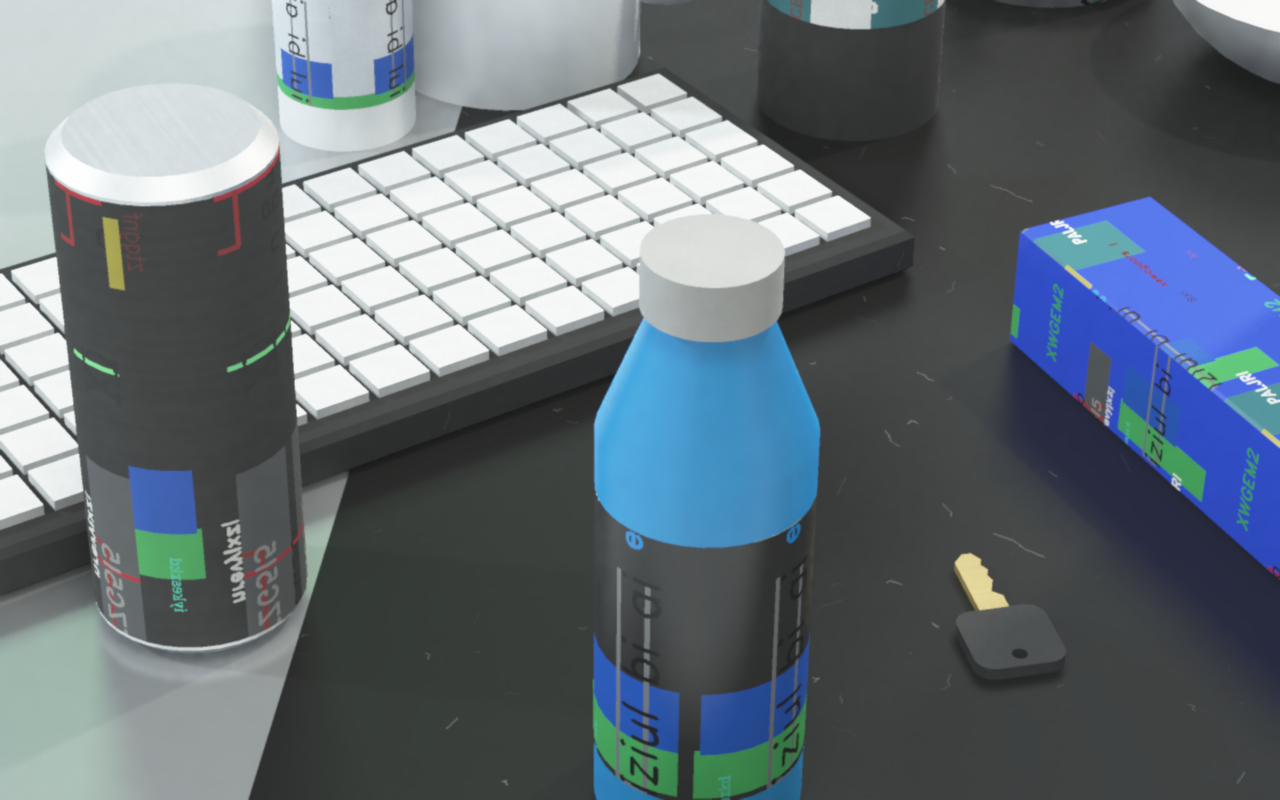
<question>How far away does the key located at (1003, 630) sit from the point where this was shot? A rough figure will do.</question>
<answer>approx. 0.73 meters</answer>
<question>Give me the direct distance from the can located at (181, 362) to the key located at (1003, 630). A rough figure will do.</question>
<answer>approx. 0.21 meters</answer>
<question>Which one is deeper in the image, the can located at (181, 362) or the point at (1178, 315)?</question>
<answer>the point at (1178, 315)</answer>
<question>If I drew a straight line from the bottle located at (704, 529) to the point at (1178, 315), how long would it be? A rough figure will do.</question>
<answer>approx. 0.22 meters</answer>
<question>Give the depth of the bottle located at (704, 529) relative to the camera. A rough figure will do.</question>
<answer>approx. 0.62 meters</answer>
